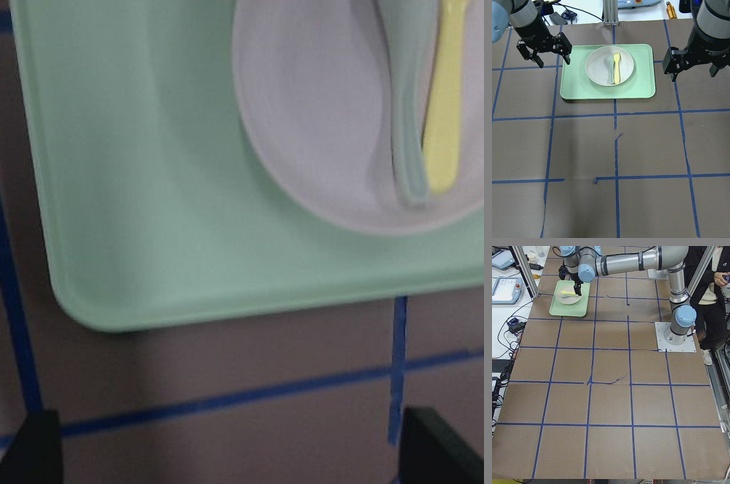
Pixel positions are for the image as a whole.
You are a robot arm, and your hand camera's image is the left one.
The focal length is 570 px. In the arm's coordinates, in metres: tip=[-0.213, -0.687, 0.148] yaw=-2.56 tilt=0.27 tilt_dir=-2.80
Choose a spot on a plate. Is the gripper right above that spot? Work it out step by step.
Plate: at (313, 109)
Where the gripper would land: (140, 288)
Error right in the picture ~ 0.093 m
Error up in the picture ~ 0.089 m
Picture right, in the arm's axes = (cos(yaw), sin(yaw)) = (cos(-2.56), sin(-2.56)) = (-0.836, -0.549)
Picture up, in the arm's axes = (-sin(yaw), cos(yaw)) = (0.549, -0.836)
Move = error right * picture right + error up * picture up = 0.093 * (-0.836, -0.549) + 0.089 * (0.549, -0.836) = (-0.029, -0.125) m
Goal = tip + move = (-0.213, -0.687) + (-0.029, -0.125) = (-0.242, -0.812) m
Length of the move = sqrt((-0.029)**2 + (-0.125)**2) = 0.128 m
Lined up (within 0.02 m)? 0.128 >= 0.02, so no
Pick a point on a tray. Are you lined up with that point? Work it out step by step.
Tray: at (142, 182)
Where the gripper would land: (140, 288)
Error right in the picture ~ 0.003 m
Error up in the picture ~ 0.055 m
Picture right, in the arm's axes = (cos(yaw), sin(yaw)) = (cos(-2.56), sin(-2.56)) = (-0.836, -0.549)
Picture up, in the arm's axes = (-sin(yaw), cos(yaw)) = (0.549, -0.836)
Move = error right * picture right + error up * picture up = 0.003 * (-0.836, -0.549) + 0.055 * (0.549, -0.836) = (0.028, -0.048) m
Goal = tip + move = (-0.213, -0.687) + (0.028, -0.048) = (-0.185, -0.735) m
Length of the move = sqrt(0.028**2 + (-0.048)**2) = 0.056 m
Lined up (within 0.02 m)? 0.056 >= 0.02, so no
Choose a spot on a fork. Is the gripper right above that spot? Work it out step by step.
Fork: at (444, 109)
Where the gripper would land: (140, 288)
Error right in the picture ~ 0.166 m
Error up in the picture ~ 0.088 m
Picture right, in the arm's axes = (cos(yaw), sin(yaw)) = (cos(-2.56), sin(-2.56)) = (-0.836, -0.549)
Picture up, in the arm's axes = (-sin(yaw), cos(yaw)) = (0.549, -0.836)
Move = error right * picture right + error up * picture up = 0.166 * (-0.836, -0.549) + 0.088 * (0.549, -0.836) = (-0.090, -0.165) m
Goal = tip + move = (-0.213, -0.687) + (-0.090, -0.165) = (-0.303, -0.852) m
Length of the move = sqrt((-0.090)**2 + (-0.165)**2) = 0.188 m
Lined up (within 0.02 m)? 0.188 >= 0.02, so no
